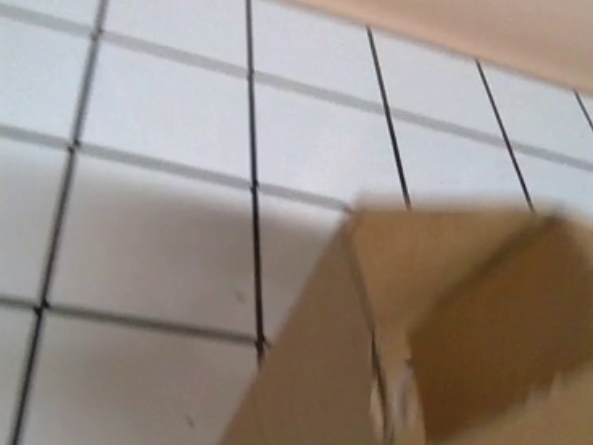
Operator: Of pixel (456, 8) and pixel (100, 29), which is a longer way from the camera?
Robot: pixel (456, 8)
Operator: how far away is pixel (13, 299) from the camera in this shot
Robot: 260 millimeters
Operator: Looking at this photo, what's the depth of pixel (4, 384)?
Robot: 235 millimeters
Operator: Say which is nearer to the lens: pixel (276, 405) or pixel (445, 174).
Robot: pixel (276, 405)
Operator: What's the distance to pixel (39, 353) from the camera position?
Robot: 249 millimeters
